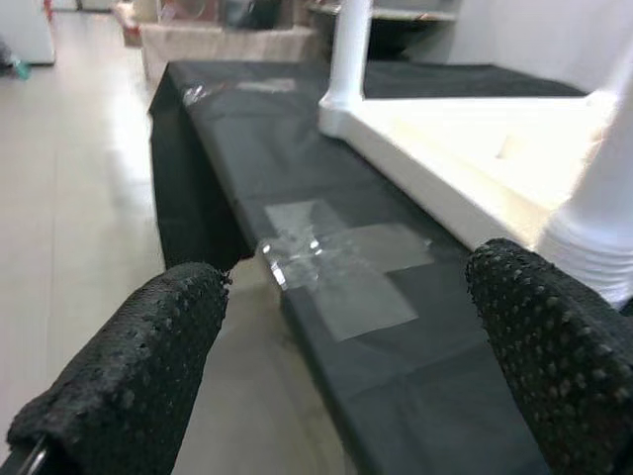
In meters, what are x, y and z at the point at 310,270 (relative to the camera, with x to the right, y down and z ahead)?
(-0.008, 0.023, 0.263)

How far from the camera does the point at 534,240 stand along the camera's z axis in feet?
0.853

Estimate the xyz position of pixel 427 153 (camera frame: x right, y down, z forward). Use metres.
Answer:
(0.099, -0.078, 0.384)

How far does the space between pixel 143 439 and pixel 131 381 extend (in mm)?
11

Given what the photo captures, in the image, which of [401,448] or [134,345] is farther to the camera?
[401,448]

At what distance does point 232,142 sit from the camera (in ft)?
1.440

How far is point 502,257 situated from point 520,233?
0.659 ft

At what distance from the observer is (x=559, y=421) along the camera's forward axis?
0.222 ft

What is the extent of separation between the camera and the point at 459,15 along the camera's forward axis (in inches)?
44.05

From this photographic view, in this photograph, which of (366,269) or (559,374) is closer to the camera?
(559,374)

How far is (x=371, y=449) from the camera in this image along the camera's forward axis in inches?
6.62

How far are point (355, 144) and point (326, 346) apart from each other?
0.289 m

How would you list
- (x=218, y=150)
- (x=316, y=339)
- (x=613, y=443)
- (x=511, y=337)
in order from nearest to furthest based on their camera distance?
(x=613, y=443)
(x=511, y=337)
(x=316, y=339)
(x=218, y=150)

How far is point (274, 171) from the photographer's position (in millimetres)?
386

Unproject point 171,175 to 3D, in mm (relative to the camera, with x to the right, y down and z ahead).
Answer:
(-321, -128, 853)

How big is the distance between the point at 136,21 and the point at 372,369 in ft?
4.300

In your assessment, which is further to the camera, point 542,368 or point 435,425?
point 435,425

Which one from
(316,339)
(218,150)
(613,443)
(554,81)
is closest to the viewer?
(613,443)

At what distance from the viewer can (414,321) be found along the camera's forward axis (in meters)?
0.231

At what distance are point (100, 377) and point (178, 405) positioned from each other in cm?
2.0

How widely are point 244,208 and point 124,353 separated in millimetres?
274

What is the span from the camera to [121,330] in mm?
67

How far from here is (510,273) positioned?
3.36 inches
